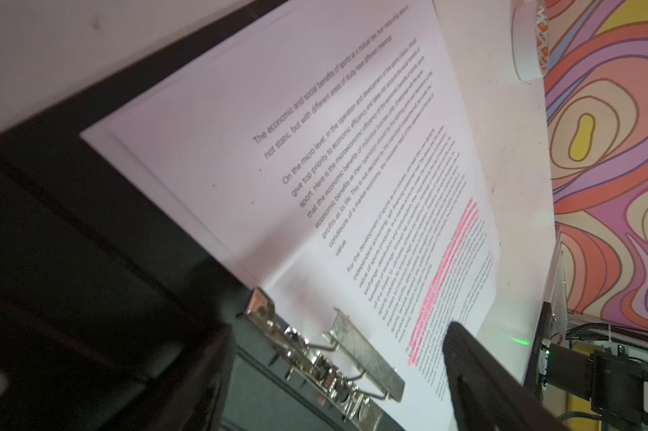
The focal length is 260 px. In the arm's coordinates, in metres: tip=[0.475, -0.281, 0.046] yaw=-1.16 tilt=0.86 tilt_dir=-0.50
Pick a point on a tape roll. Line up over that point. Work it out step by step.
Tape roll: at (529, 16)
Spot straight below the gripper: (287, 317)
Error right in the image: about 0.335 m
Error up in the image: about 0.259 m
Image right, in the arm's axes = (cos(yaw), sin(yaw)) = (cos(-1.16), sin(-1.16)) = (0.399, -0.917)
Image up, in the arm's axes = (-sin(yaw), cos(yaw)) = (0.917, 0.399)
Move = error right * image right + error up * image up = 0.335 * (0.399, -0.917) + 0.259 * (0.917, 0.399) = (0.371, -0.204) m
New position = tip + move = (0.475, -0.281) + (0.371, -0.204) = (0.846, -0.485) m
Length of the move = sqrt(0.371^2 + (-0.204)^2) = 0.423 m
Lined up before the move (within 0.02 m)? 0.423 >= 0.02, so no
